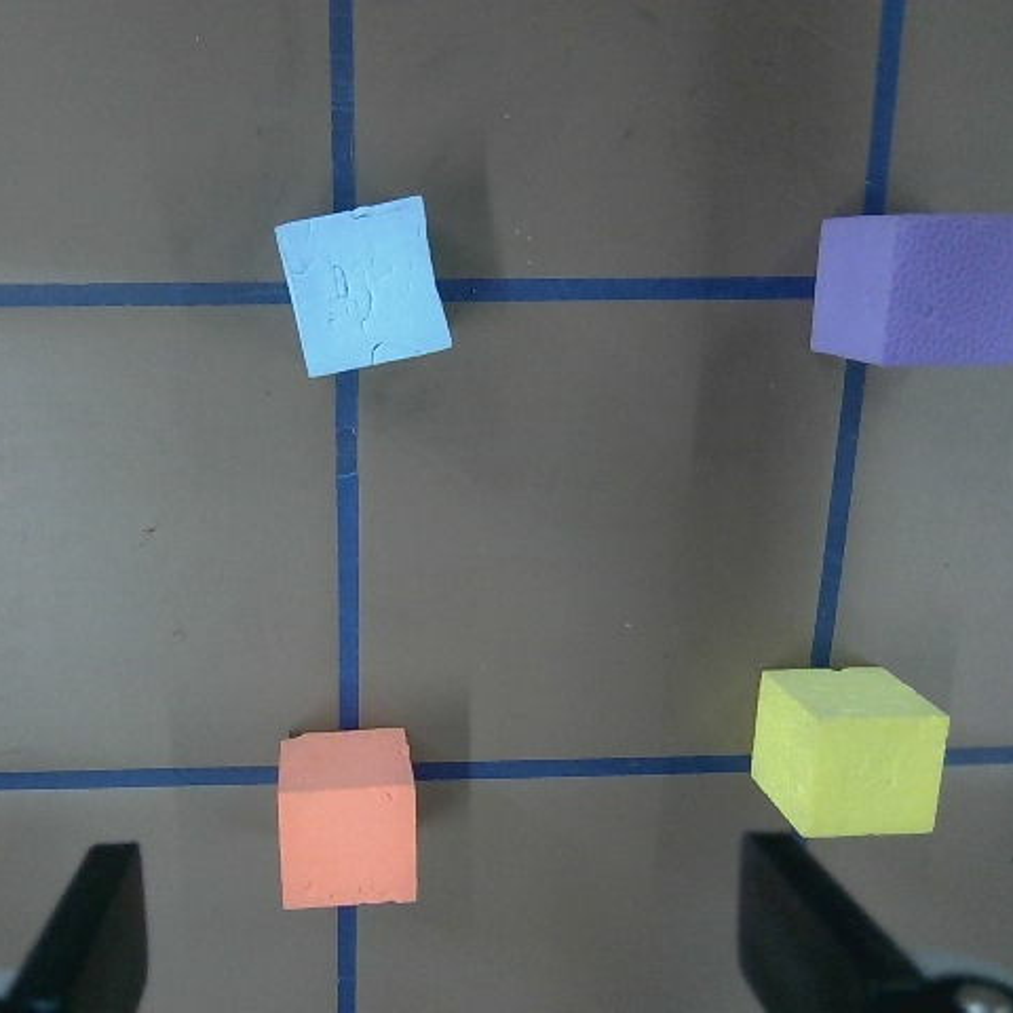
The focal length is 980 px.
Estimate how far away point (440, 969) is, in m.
0.528
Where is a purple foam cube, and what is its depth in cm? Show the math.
Position in the image: (919, 285)
Edges: (922, 214), (922, 366)
Size in the image = 366 - 214 = 152 px
Physical size ≈ 6.0 cm
Depth = focal length × physical size / size in the image = 980 × 6.0 / 152 = 38.7 cm
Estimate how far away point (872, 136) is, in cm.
43.3
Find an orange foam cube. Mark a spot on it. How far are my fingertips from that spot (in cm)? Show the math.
Where the fingertips would meet: pixel (437, 866), depth ≈ 16.0 cm
Orange foam cube: pixel (349, 817), depth ≈ 43.5 cm
Ahead = object depth - fingertip depth = 43.5 - 16.0 = 27.5 cm
Right of the fingertips ≈ -2.1 cm
Down from the fingertips ≈ 8.2 cm
Straight-line distance = √(ahead² + right² + down²) = √(27.5² + (-2.1)² + 8.2²) = 28.8 cm
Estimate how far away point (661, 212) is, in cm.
43.7
